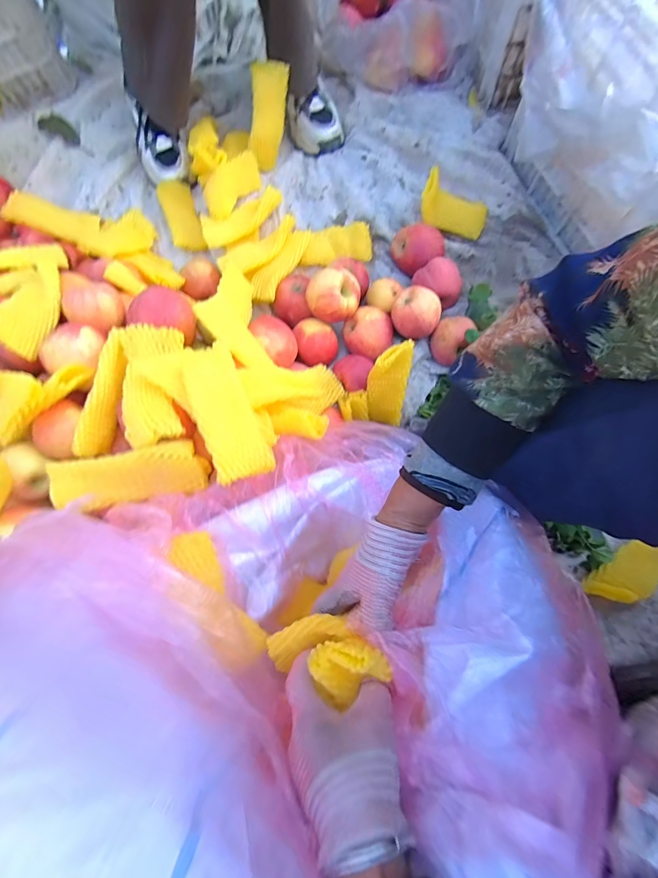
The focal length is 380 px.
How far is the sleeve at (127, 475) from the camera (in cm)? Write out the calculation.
Opposite edges: (48, 490), (207, 463)
Real size: about 17.7 cm
Apparent size = sqrt((207 - 48)^2 + (490 - 463)^2) = 161 px
Depth = focal length * real size / apparent size = 380 * 17.7 / 161 = 41.8 cm
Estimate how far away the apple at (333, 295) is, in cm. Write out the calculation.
Opposite edges: (333, 267), (333, 324)
Real size: about 8.9 cm
Apparent size = 324 - 267 = 57 px
Depth = focal length * real size / apparent size = 380 * 8.9 / 57 = 59.3 cm
